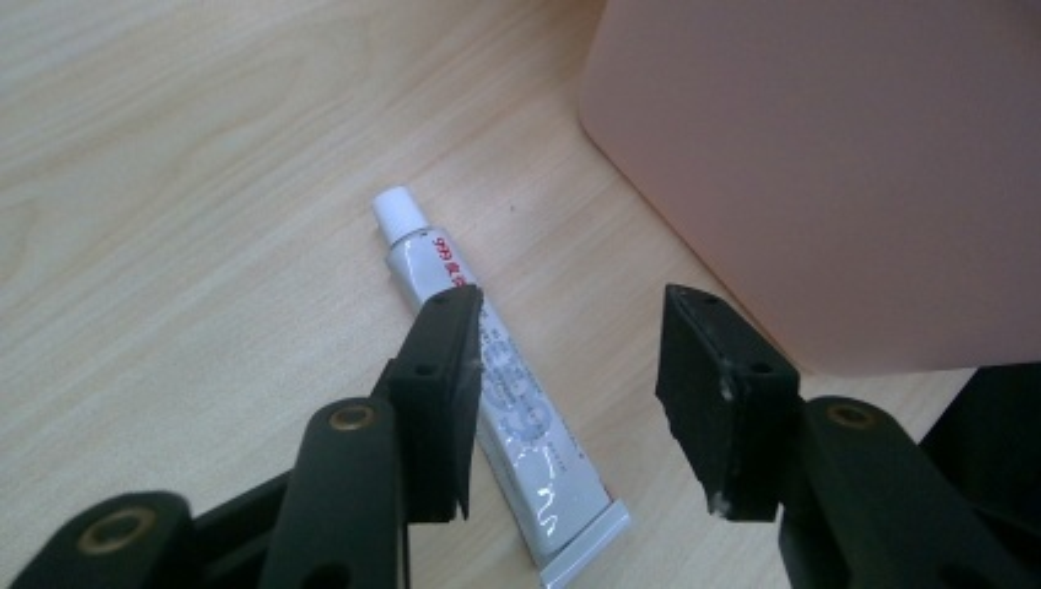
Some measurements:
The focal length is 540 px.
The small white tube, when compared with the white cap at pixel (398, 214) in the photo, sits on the right.
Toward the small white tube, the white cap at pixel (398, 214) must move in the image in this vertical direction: down.
